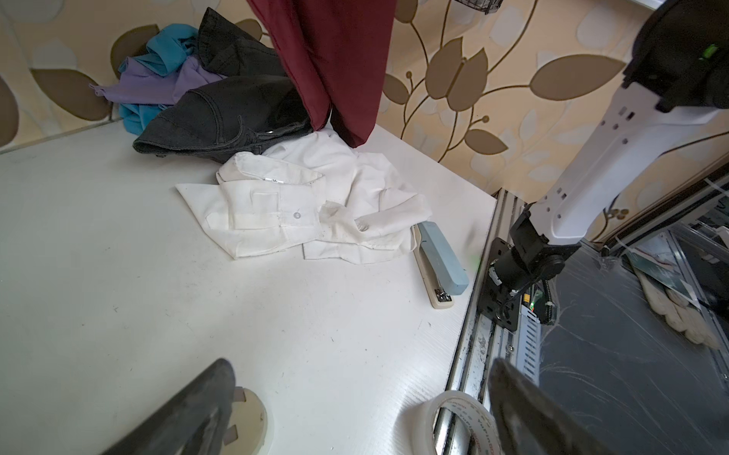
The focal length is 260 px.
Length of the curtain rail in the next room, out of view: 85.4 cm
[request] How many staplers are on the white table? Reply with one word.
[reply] One
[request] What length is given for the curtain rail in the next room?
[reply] 85.4 cm
[request] Which has the lower depth value, the spot near x=251, y=423 or the white buttoned shirt near x=306, y=209?
[reply] the spot near x=251, y=423
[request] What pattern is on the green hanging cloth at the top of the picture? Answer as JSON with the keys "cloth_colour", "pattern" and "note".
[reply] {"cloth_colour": "dark red", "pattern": "none, it looks plain", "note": "The hanging cloth is dark red, not green."}
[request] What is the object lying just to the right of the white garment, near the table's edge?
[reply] It is a stapler with a light blue top.
